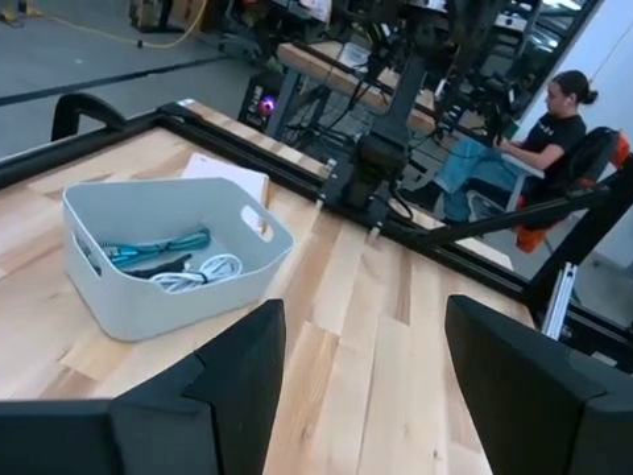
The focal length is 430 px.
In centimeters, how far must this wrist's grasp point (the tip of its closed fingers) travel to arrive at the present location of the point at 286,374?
32.9

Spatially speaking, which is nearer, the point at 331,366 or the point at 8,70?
the point at 331,366

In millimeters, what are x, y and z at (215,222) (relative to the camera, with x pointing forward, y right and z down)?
(523, -123, -18)

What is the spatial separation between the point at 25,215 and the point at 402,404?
44.0cm

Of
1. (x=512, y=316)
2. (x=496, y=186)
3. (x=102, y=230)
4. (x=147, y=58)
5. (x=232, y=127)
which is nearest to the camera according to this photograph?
(x=102, y=230)

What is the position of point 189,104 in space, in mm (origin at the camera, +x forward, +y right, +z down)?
(882, -261, -272)

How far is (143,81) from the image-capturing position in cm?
310.4

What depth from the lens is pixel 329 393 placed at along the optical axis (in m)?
0.415

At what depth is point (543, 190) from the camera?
7.549 feet

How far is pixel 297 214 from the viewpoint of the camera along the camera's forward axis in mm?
687

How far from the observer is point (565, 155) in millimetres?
2243

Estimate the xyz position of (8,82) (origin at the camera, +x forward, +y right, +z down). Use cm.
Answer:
(235.8, -168.5, -84.7)

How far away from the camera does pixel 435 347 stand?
546 millimetres

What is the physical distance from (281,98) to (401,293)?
172.1cm

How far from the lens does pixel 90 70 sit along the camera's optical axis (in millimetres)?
2894

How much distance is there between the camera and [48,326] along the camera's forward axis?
1.165ft

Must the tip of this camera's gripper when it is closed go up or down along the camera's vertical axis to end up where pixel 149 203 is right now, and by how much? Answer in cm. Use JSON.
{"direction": "up", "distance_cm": 5.6}

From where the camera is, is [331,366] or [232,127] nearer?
[331,366]

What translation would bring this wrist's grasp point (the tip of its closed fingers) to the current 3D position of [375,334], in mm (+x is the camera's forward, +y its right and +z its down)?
(410, 59, 98)

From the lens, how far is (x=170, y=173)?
631mm

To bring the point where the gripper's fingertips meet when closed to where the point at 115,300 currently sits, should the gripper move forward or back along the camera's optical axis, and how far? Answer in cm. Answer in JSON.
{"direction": "forward", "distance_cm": 23.6}

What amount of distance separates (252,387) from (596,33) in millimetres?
5060

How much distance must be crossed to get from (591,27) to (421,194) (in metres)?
2.848

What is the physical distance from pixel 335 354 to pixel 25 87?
269.9 cm

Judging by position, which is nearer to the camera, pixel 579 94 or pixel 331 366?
pixel 331 366

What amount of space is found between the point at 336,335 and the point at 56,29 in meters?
3.766

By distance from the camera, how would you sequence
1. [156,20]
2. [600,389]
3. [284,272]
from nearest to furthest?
[600,389]
[284,272]
[156,20]
